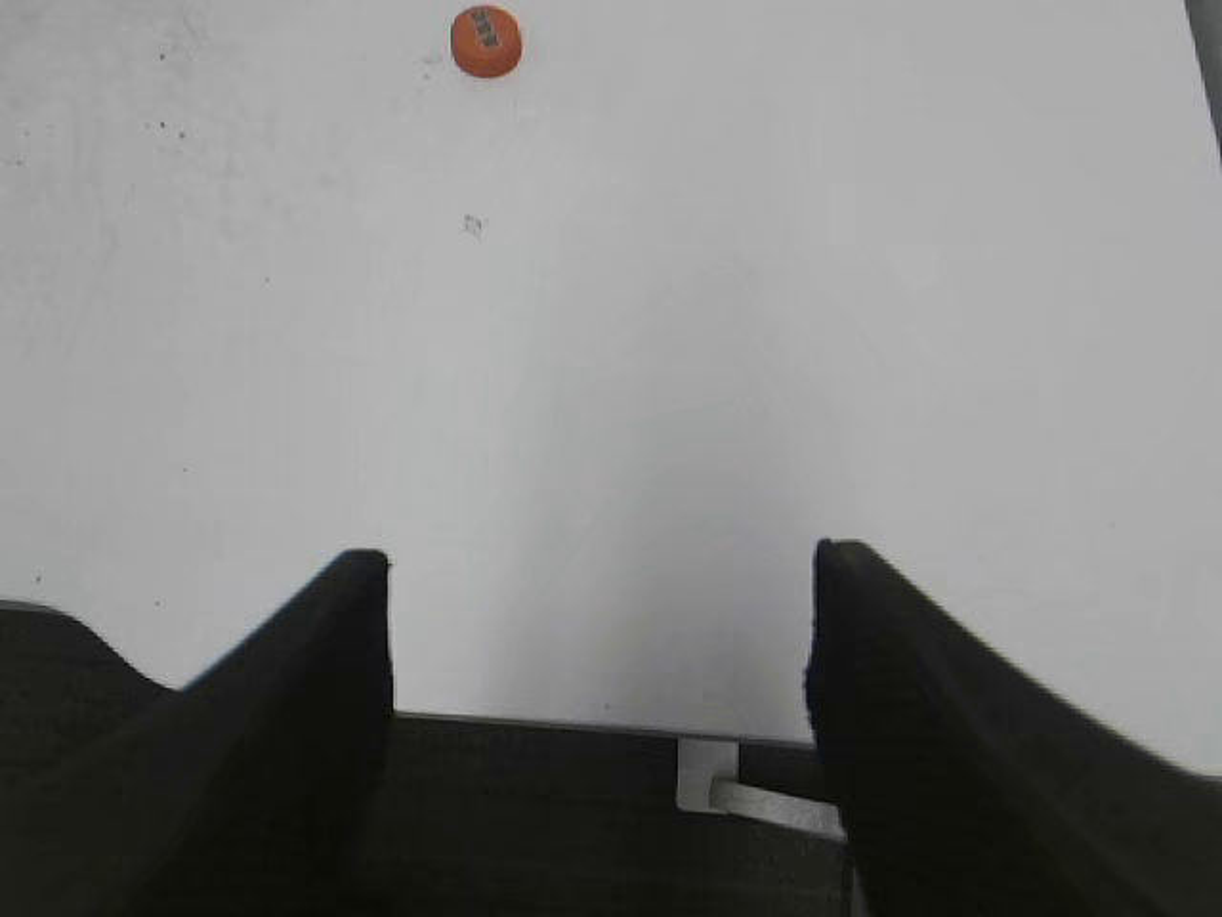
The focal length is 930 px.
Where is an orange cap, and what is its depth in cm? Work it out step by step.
Position in the image: (485, 39)
Opposite edges: (451, 42), (520, 42)
Apparent size = 520 - 451 = 69 px
True size ≈ 2.8 cm
Depth = focal length * true size / apparent size = 930 * 2.8 / 69 = 37.7 cm
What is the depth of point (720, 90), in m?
0.401
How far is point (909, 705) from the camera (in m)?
0.089
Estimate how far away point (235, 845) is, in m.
0.072
